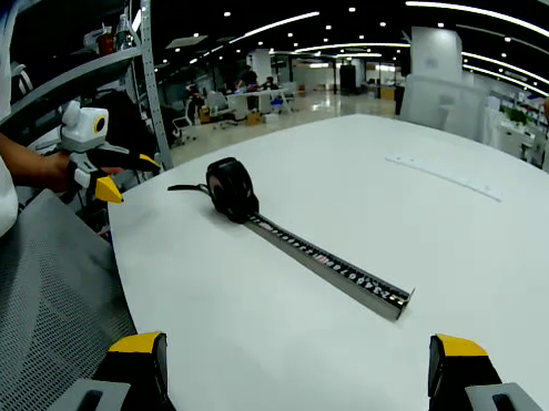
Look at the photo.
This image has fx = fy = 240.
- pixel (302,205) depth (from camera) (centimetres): 36
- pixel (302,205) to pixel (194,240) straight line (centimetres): 17
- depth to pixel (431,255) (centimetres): 23
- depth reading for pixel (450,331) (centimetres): 14
